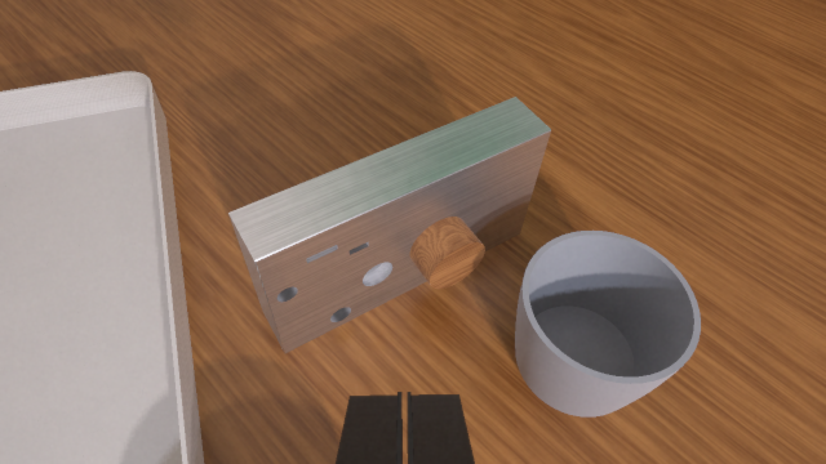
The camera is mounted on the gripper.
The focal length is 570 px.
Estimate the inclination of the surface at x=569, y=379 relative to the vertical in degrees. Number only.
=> 4
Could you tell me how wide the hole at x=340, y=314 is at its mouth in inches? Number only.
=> 0.6
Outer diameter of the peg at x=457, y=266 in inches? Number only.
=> 1.6
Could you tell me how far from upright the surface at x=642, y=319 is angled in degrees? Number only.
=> 8
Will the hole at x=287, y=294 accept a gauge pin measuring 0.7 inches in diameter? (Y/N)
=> N
